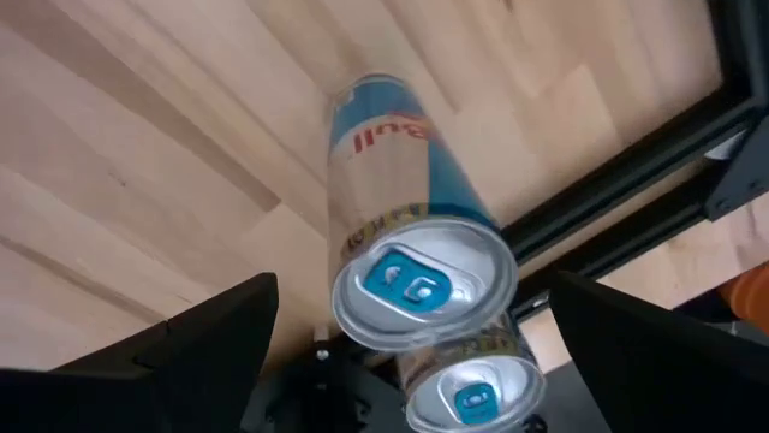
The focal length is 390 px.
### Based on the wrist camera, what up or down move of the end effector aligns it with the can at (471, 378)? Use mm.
Down by 44 mm

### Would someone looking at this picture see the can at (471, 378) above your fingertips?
No

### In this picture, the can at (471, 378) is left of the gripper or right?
Right

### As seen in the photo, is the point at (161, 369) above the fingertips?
No

